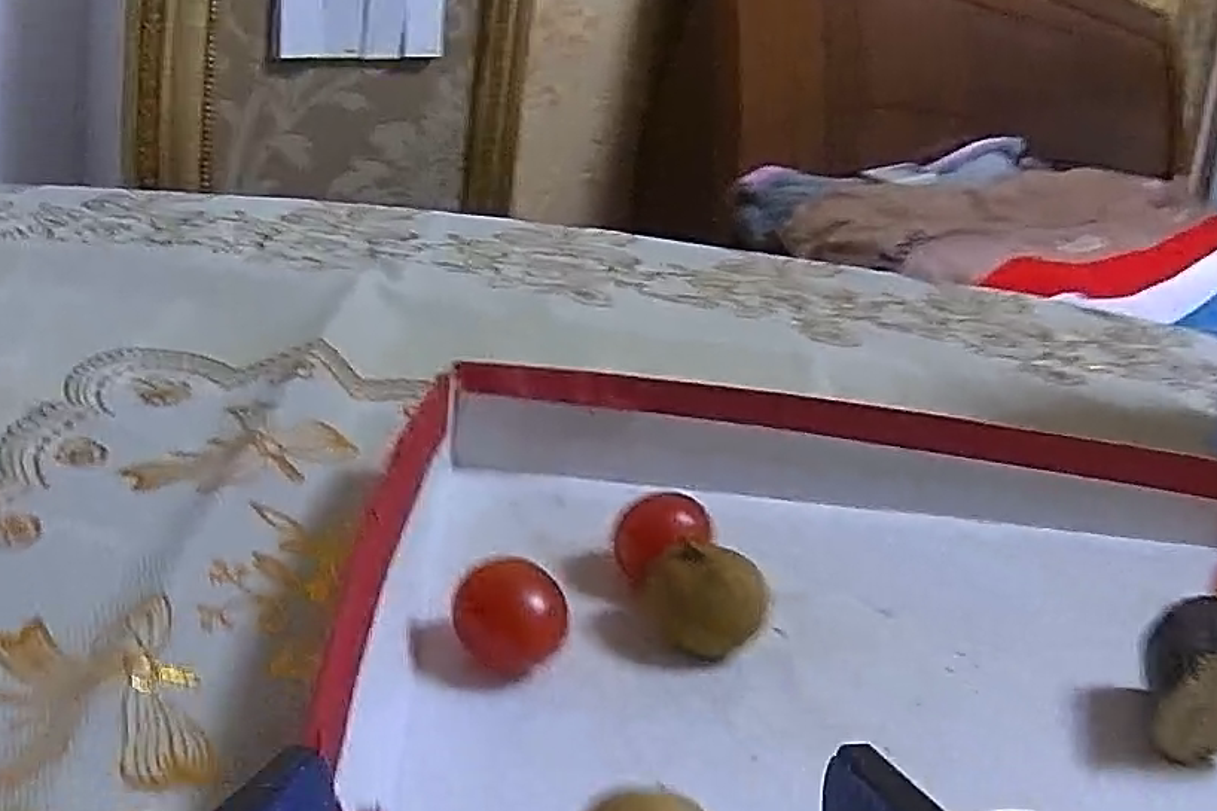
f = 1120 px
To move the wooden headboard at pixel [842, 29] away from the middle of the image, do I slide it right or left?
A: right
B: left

A

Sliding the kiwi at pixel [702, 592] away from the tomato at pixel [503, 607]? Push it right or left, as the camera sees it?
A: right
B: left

A

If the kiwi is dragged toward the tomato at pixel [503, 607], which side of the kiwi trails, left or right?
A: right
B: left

A

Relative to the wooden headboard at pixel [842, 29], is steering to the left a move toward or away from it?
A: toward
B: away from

B

